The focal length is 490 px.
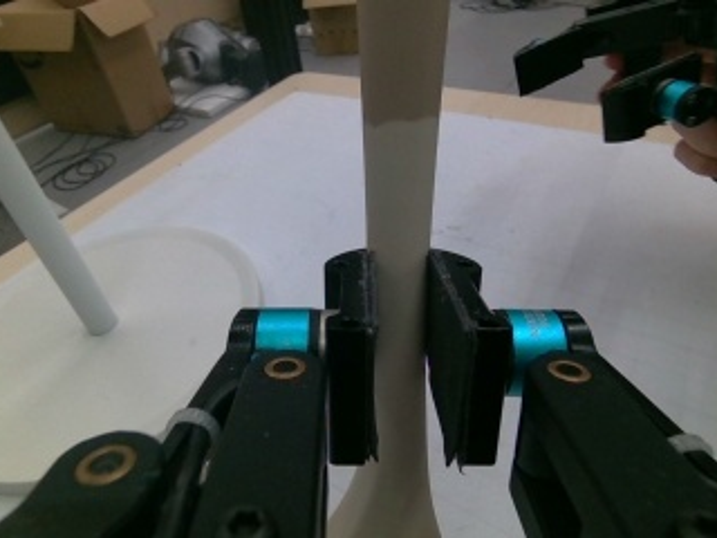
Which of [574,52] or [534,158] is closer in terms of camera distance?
[574,52]

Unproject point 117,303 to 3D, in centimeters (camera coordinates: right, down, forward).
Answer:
(-16.4, 2.4, 32.7)

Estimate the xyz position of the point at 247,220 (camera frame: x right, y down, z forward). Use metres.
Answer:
(-0.093, -0.040, 0.405)

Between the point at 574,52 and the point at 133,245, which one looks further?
the point at 133,245

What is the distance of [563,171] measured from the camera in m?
0.411

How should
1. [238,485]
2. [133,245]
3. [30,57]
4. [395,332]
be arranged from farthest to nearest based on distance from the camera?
[30,57]
[133,245]
[395,332]
[238,485]

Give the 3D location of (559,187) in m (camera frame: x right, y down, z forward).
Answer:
(0.162, -0.066, 0.396)

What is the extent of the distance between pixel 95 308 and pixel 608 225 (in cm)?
35.2

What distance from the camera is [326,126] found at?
1.713ft

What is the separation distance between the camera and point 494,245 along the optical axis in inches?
13.73

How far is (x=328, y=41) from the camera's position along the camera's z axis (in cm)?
253.7

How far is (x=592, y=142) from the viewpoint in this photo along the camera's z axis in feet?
1.450

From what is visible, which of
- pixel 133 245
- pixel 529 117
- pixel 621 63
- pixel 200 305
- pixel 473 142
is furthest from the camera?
pixel 529 117

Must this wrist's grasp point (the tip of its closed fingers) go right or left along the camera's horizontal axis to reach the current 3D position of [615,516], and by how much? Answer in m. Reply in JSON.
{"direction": "right", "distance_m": 0.017}

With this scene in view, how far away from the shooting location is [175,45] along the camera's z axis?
224.5 centimetres

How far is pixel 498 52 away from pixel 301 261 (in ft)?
7.812

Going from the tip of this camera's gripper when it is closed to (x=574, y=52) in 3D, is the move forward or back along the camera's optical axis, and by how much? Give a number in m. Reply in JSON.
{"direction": "forward", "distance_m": 0.149}

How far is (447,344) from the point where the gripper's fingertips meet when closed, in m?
0.033

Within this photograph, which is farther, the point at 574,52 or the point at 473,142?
the point at 473,142

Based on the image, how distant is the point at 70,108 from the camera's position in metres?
2.082

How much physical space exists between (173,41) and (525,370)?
2604mm

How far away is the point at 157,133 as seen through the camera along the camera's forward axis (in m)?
2.071

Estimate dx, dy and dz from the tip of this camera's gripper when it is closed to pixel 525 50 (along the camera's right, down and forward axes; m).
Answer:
(0.081, -0.125, 0.147)

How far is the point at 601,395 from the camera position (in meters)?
0.063

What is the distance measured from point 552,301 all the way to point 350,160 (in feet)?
0.779

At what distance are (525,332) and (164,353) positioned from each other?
0.854 ft

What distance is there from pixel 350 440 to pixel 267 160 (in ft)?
1.422
